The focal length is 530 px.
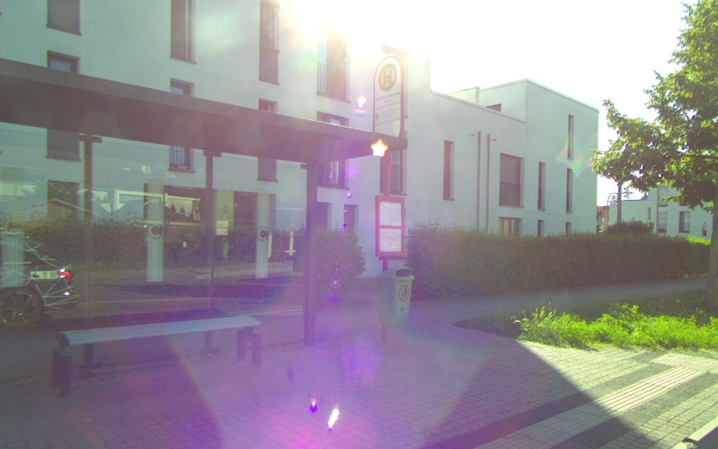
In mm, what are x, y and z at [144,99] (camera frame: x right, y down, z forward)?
(-1578, -877, 3898)

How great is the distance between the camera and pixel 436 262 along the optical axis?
12.2 m

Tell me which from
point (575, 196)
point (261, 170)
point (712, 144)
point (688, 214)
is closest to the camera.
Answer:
point (712, 144)

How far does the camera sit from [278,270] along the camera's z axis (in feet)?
31.4

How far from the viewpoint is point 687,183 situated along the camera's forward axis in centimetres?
1208

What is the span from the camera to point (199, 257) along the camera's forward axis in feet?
27.7

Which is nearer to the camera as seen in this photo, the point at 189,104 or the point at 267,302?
the point at 189,104

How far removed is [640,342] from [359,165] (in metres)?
12.3

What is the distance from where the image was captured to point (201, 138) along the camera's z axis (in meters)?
5.28

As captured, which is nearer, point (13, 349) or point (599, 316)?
point (13, 349)

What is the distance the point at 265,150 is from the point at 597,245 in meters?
14.4

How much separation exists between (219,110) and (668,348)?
6.44 m

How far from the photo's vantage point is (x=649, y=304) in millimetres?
11335

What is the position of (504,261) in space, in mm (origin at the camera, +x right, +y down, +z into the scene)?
(3804, 935, 14140)

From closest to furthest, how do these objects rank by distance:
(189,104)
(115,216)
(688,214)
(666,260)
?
(189,104), (115,216), (666,260), (688,214)

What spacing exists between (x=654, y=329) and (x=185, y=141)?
22.9ft

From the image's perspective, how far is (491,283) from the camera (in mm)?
13654

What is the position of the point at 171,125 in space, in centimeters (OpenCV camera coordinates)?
(-168, -85, 476)

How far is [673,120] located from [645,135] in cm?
62

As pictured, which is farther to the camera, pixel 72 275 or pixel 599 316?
pixel 599 316

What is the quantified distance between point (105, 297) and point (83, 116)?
3895 millimetres

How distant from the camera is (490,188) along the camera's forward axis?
24.2 metres

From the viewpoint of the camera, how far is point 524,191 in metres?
26.5
